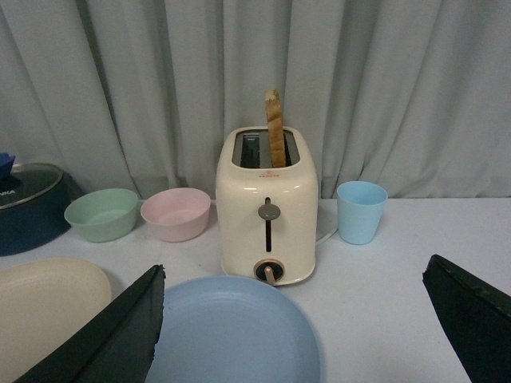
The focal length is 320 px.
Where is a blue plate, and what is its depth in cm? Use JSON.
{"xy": [231, 329], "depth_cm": 37.4}
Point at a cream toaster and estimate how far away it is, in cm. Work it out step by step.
Position in the image: (267, 203)
Edge pixels: (217, 205), (317, 205)
Span in pixels = 317 - 217 = 100 px
True span ≈ 12.1 cm
Depth = focal length × true span / span in pixels = 320 × 12.1 / 100 = 38.7 cm
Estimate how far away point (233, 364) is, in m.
0.337
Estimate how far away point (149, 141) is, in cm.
56.0
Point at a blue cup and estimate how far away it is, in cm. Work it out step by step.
Position in the image: (357, 223)
Edge pixels: (362, 181), (362, 243)
Span in pixels = 243 - 181 = 62 px
True span ≈ 10.1 cm
Depth = focal length × true span / span in pixels = 320 × 10.1 / 62 = 52.1 cm
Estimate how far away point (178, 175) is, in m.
0.597
